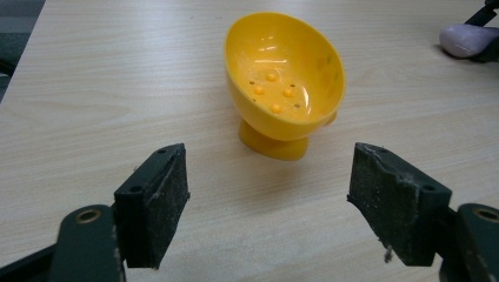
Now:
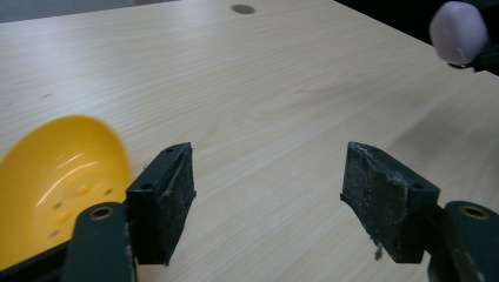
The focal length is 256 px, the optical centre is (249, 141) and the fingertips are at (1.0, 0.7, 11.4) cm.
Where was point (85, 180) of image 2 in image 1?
[274, 71]
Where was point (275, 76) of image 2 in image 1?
[425, 50]
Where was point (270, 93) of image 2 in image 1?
[421, 61]
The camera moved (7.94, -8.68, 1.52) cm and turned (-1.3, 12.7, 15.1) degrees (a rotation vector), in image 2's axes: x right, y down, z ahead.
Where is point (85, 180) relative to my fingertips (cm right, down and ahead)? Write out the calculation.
Same point in image 1: (274, 71)
Lens distortion: small
Without the rotation = (274, 71) rotated by (1.3, -12.7, -15.1) degrees = (197, 67)
Disparity in y = 67 − 180 = -113 px
Pixels from centre = 67 − 141 = -74 px
Depth = (focal length × move down − pixels from centre × move ahead) ÷ disparity = (256 × (-8.68) − (-74) × 1.52) ÷ (-113) = (-2222.08 − (-112.48)) ÷ (-113) = -2109.6 ÷ (-113) = 18.7 cm
Right of the camera = (x − centre x) × depth ÷ focal length = (85 − 249) × 18.7 ÷ 256 = -12.0 cm
Down from the camera = (y − centre y) × depth ÷ focal length = (180 − 141) × 18.7 ÷ 256 = 2.8 cm
Offset = (right, down, depth) − fingertips = (-12.0, 2.8, 18.7) − (1.0, 0.7, 11.4) = (-13.0, 2.1, 7.3) cm
Would closing now pinch that exact spot? no
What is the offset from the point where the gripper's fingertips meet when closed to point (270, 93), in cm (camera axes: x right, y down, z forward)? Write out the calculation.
Same point in image 1: (421, 61)
Lens distortion: small
Without the rotation = (421, 61) rotated by (1.3, -12.7, -15.1) degrees = (326, 32)
Disparity in y = 32 − 93 = -61 px
Pixels from centre = 32 − 141 = -109 px
Depth = (focal length × move down − pixels from centre × move ahead) ÷ disparity = (256 × (-8.68) − (-109) × 1.52) ÷ (-61) = (-2222.08 − (-165.68)) ÷ (-61) = -2056.4 ÷ (-61) = 33.7 cm
Right of the camera = (x − centre x) × depth ÷ focal length = (270 − 249) × 33.7 ÷ 256 = 2.8 cm
Down from the camera = (y − centre y) × depth ÷ focal length = (93 − 141) × 33.7 ÷ 256 = -6.3 cm
Offset = (right, down, depth) − fingertips = (2.8, -6.3, 33.7) − (1.0, 0.7, 11.4) = (1.8, -7.0, 22.3) cm
Would closing now pinch that exact spot? no
